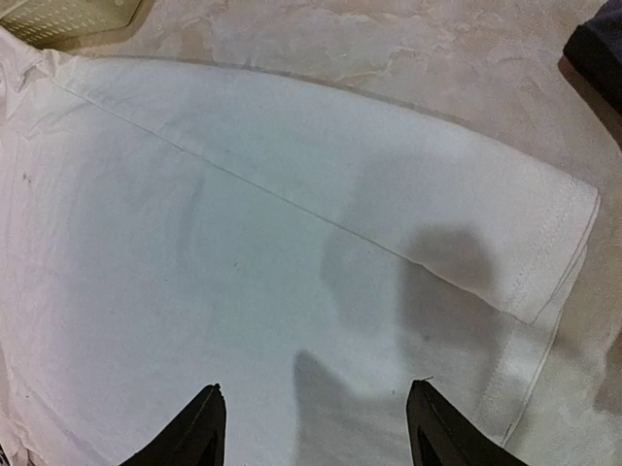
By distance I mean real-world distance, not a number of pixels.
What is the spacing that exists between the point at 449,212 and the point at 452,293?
0.036 metres

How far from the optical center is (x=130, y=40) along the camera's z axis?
0.665 feet

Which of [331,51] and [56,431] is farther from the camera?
[56,431]

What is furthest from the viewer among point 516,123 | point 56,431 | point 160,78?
point 56,431

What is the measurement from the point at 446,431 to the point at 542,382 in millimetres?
102

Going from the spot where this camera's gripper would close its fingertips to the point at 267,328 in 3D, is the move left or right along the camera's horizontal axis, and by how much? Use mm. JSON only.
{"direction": "left", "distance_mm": 24}

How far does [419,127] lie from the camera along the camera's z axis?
14.3 centimetres

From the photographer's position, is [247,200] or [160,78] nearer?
[247,200]

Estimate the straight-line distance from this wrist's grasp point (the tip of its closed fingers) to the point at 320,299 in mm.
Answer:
64

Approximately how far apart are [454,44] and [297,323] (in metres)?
0.161

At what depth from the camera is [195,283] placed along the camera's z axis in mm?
173

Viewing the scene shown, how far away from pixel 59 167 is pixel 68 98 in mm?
65

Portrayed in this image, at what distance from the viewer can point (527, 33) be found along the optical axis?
0.127m

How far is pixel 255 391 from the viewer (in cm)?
16.2

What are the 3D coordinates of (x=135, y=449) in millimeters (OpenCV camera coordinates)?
(-135, 166, 189)

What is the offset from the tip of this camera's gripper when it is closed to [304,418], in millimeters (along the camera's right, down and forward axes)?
(-5, 45, 61)

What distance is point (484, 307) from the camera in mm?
133

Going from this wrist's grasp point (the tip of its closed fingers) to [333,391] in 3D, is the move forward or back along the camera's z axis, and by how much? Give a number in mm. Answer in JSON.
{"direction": "forward", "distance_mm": 58}

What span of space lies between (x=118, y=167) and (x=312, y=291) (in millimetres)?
154

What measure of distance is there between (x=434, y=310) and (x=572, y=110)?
0.122 m

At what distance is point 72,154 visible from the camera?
21.2 centimetres

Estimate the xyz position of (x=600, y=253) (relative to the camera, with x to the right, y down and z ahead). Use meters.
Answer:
(0.136, 0.010, 0.116)

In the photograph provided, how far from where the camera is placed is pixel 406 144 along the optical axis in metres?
0.145

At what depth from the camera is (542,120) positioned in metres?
0.126

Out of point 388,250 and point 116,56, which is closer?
point 388,250

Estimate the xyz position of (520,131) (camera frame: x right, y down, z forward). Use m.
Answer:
(0.097, -0.047, 0.130)

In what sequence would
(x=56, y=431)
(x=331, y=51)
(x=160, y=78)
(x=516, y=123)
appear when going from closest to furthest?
(x=516, y=123) < (x=331, y=51) < (x=160, y=78) < (x=56, y=431)
